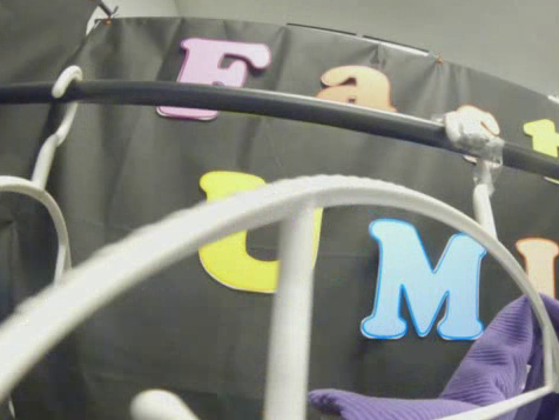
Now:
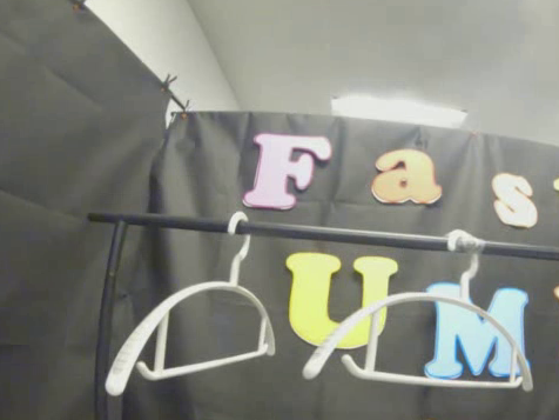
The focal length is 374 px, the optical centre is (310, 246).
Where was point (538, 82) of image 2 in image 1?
[511, 33]
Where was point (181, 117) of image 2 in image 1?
[105, 23]
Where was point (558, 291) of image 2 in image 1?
[520, 245]
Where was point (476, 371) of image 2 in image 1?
[422, 331]
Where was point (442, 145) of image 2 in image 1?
[401, 67]
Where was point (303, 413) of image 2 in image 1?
[211, 373]
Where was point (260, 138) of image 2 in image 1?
[188, 42]
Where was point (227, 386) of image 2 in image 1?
[122, 338]
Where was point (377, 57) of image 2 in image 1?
out of view
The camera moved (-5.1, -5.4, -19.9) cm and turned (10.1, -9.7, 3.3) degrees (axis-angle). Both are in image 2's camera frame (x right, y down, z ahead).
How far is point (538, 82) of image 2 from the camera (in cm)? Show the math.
Match in image 1: (511, 33)
Lens distortion: too large to triangulate
Depth by eye ≈ 206.1 cm
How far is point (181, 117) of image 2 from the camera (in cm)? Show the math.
Match in image 1: (105, 23)
Lens distortion: too large to triangulate
Depth by eye ≈ 134.1 cm
